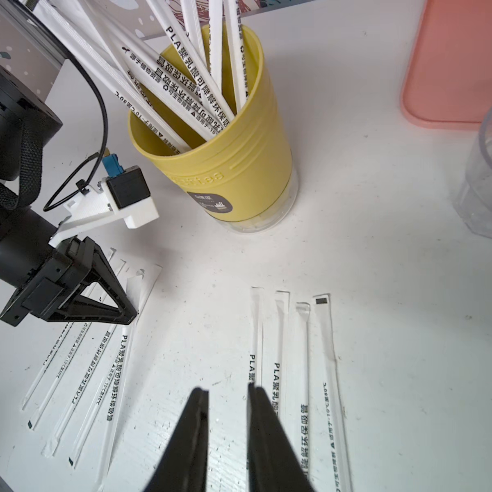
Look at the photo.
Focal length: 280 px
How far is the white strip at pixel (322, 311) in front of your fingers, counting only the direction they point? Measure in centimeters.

14.9 cm

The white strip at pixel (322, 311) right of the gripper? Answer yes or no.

Yes

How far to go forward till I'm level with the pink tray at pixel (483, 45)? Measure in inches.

10.8 in

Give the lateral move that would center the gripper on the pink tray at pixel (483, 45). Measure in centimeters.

Right: 26.2 cm

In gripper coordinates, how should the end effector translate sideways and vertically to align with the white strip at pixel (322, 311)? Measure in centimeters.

Right: 9.3 cm; down: 8.6 cm

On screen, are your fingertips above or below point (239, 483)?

Above

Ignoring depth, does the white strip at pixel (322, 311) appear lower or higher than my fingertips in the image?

Higher

